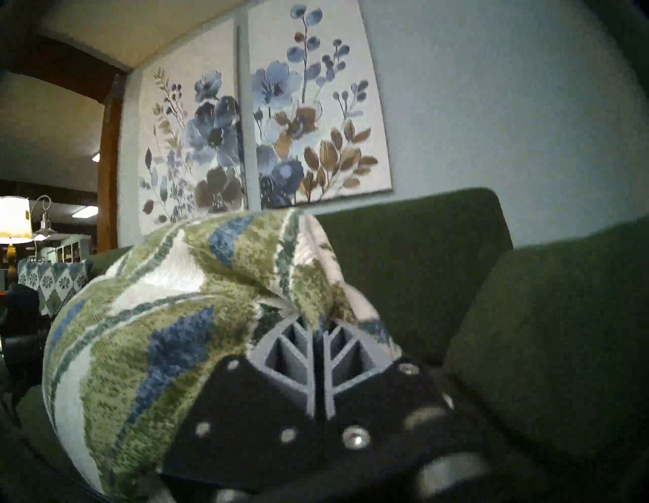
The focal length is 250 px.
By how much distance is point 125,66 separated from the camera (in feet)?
5.050

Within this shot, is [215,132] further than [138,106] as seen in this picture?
No

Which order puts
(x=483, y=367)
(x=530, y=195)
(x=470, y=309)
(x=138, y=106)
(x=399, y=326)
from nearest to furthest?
(x=483, y=367) → (x=470, y=309) → (x=399, y=326) → (x=530, y=195) → (x=138, y=106)

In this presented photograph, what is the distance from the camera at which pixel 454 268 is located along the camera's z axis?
1.842 ft

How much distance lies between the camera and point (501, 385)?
244mm

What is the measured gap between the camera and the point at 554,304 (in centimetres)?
23.0

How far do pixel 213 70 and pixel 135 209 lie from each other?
39.84 inches

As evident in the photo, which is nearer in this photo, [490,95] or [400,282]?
[400,282]

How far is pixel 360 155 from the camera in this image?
40.75 inches

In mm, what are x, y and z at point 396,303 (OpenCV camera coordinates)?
(179, 132, 574)

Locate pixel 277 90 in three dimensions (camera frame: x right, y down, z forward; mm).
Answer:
(-212, -768, 1140)

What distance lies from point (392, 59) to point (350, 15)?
322 mm

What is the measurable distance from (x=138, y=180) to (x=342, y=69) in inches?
55.13

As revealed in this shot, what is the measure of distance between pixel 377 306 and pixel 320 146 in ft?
2.585

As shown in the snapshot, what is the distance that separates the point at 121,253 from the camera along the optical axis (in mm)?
1037

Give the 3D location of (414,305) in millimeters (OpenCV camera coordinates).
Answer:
(217, 134, 560)

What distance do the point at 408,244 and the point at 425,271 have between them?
8.1cm

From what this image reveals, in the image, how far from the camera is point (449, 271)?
1.844 feet

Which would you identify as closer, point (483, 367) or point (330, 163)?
point (483, 367)

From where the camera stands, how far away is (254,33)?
1.175m

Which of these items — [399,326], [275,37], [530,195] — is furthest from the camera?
[275,37]

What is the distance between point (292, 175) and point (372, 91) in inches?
19.90

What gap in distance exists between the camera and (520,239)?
34.55 inches
